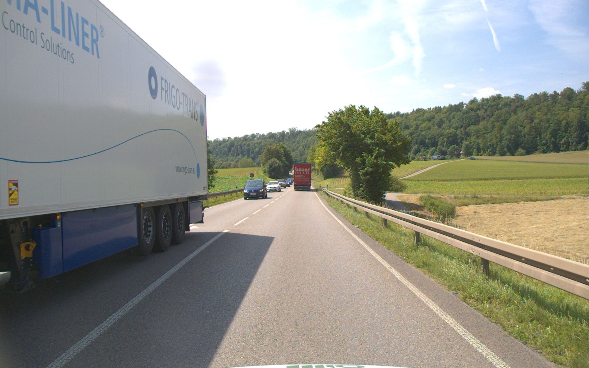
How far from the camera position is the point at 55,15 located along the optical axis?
5985mm

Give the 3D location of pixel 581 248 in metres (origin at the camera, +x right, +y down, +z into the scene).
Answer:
(17.02, 3.90, 29.91)

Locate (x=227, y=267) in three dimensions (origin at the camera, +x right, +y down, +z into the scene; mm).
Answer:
(-1285, 1473, 8809)

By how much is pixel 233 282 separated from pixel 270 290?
2.51ft

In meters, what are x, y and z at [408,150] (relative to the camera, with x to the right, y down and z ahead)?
(10.18, -2.67, 46.02)

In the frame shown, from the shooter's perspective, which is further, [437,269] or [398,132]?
[398,132]

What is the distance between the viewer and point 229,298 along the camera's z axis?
21.6 feet

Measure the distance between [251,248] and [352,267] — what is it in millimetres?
3078

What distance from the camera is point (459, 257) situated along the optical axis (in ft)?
30.2

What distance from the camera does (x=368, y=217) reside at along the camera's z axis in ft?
61.6

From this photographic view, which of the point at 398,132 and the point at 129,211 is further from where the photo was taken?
the point at 398,132

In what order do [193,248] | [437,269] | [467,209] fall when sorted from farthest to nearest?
1. [467,209]
2. [193,248]
3. [437,269]

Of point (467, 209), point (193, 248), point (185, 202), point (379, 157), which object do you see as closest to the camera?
point (193, 248)

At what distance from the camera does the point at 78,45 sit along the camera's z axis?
653cm

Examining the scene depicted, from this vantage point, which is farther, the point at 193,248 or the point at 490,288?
the point at 193,248

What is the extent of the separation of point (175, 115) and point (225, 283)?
17.3ft

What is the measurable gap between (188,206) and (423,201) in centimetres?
5565

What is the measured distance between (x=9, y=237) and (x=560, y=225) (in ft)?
153

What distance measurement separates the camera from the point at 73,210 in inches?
247

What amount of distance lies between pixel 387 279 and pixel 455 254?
7.15ft

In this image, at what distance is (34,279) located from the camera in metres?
5.48

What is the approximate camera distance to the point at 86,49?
6815 millimetres

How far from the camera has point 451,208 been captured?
56836mm
